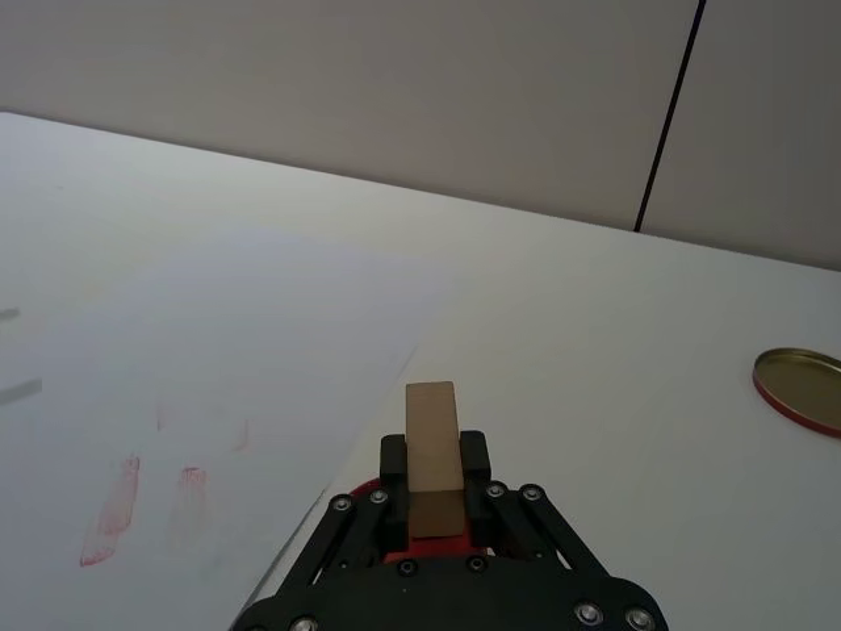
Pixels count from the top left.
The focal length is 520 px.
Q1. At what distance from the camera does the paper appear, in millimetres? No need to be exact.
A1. 313

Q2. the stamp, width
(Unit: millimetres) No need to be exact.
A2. 18

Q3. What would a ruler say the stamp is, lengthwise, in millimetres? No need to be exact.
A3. 52

